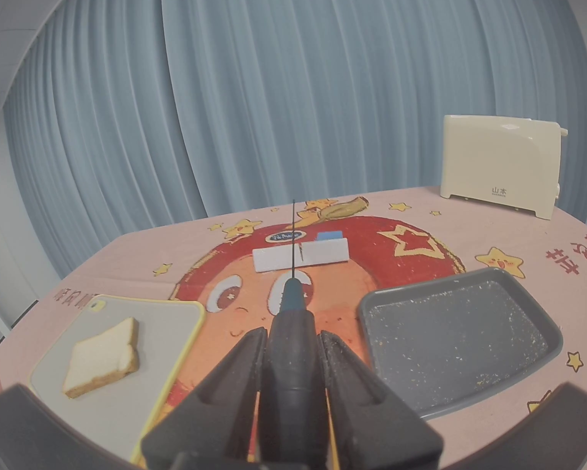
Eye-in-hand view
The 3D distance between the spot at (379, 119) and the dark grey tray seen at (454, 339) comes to 89 centimeters.
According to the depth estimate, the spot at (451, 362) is 10 centimeters from the camera.
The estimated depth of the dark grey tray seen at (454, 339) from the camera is 11 centimeters.
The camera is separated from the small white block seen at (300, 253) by 23 centimeters.
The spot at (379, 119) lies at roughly 74 centimeters from the camera.
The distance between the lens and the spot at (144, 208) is 106 centimeters.
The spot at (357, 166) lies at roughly 84 centimeters from the camera.
